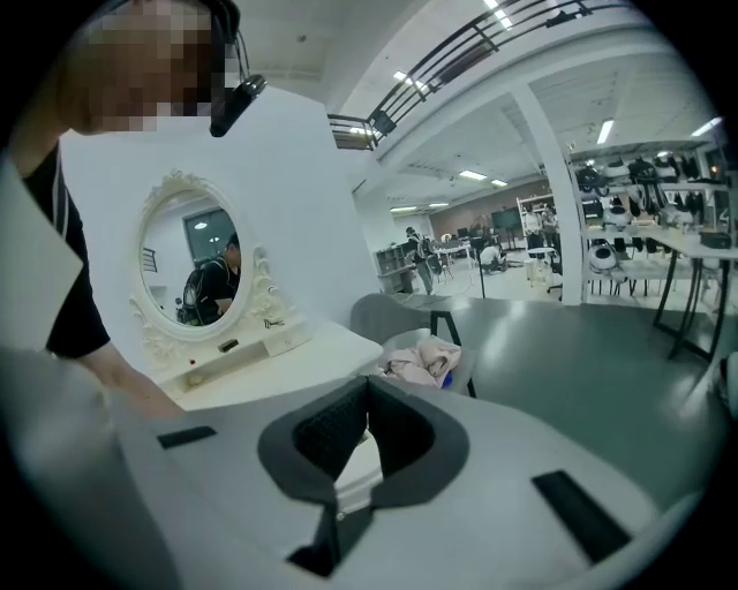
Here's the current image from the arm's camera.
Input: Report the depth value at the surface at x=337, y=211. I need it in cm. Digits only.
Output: 84.7
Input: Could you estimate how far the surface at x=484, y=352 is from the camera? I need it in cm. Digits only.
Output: 131.7
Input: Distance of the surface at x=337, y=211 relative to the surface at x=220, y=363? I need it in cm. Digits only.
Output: 85.7
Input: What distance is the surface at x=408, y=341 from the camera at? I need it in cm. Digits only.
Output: 93.6
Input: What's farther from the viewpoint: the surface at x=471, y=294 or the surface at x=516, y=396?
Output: surface at x=471, y=294
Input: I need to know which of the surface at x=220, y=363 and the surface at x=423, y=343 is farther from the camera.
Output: surface at x=423, y=343
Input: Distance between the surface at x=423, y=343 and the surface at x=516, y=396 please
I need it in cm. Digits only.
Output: 77.9
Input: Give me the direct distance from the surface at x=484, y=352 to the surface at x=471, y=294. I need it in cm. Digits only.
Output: 215.1
